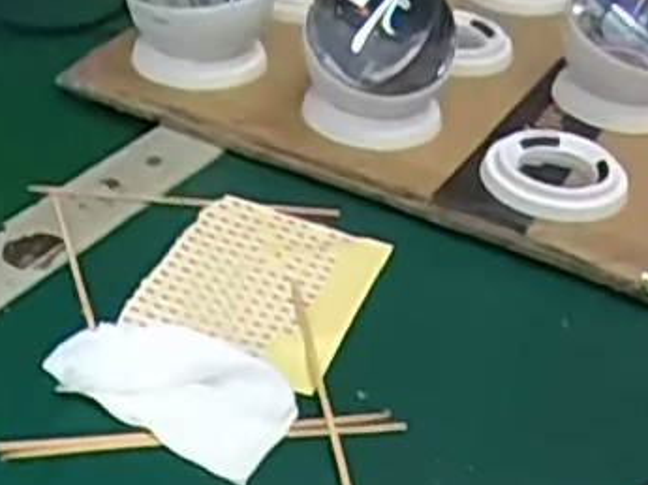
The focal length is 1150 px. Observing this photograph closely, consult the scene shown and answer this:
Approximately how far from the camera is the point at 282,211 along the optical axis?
1.849ft

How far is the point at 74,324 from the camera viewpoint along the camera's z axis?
18.89 inches

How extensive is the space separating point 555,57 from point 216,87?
208 mm

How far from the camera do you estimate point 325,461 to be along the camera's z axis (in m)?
0.424

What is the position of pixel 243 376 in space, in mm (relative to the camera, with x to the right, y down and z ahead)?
(-31, 52, 448)

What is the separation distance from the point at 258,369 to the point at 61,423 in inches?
3.01

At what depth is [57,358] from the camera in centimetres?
44.7

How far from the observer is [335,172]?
0.588m

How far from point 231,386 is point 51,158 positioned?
26.3cm

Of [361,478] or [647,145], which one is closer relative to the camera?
[361,478]

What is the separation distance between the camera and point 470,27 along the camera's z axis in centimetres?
73.8

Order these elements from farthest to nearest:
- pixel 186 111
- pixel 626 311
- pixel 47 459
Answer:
pixel 186 111 → pixel 626 311 → pixel 47 459

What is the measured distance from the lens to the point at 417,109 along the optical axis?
0.624m

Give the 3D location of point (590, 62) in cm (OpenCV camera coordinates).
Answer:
(14.9, -10.0, 64.3)

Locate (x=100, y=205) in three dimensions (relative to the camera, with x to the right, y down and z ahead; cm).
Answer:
(-10.7, -1.7, 56.2)

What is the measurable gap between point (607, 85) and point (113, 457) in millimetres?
366

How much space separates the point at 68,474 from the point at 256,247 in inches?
6.24

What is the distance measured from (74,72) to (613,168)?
0.304 meters

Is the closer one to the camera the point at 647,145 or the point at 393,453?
the point at 393,453

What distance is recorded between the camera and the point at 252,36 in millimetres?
687

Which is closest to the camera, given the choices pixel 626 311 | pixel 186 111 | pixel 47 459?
pixel 47 459

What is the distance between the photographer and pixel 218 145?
619 millimetres

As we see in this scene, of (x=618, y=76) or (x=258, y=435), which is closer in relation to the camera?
(x=258, y=435)
